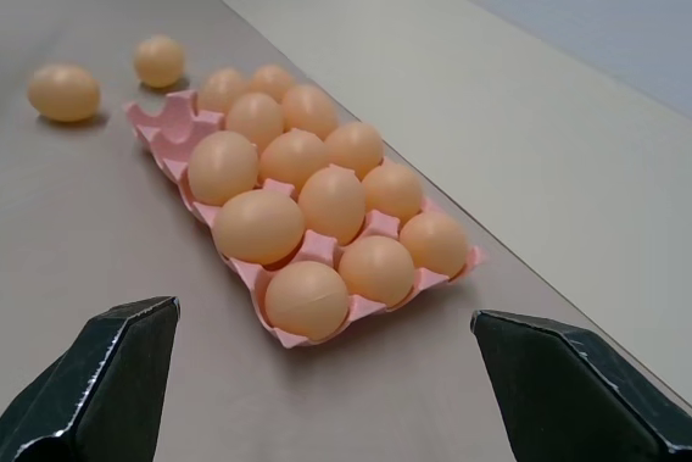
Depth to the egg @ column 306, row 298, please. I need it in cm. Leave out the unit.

22.0

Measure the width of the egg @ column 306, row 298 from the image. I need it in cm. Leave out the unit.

4.0

